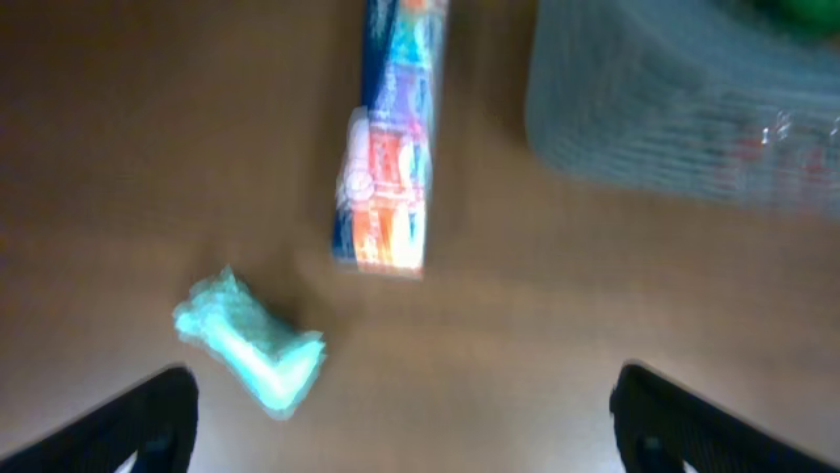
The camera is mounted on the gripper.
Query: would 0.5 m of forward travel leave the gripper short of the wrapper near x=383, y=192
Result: nope
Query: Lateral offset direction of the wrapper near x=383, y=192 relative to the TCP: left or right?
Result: left
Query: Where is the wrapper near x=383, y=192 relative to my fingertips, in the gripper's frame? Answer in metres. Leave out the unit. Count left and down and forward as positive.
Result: 0.029, 0.045, 0.250
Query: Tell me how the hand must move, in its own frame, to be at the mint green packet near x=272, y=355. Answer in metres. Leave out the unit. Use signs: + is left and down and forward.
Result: 0.118, 0.161, 0.192
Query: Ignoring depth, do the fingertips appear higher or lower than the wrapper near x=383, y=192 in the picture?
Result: lower
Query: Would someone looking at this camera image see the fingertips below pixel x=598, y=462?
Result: nope
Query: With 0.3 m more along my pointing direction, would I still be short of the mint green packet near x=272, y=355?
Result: nope
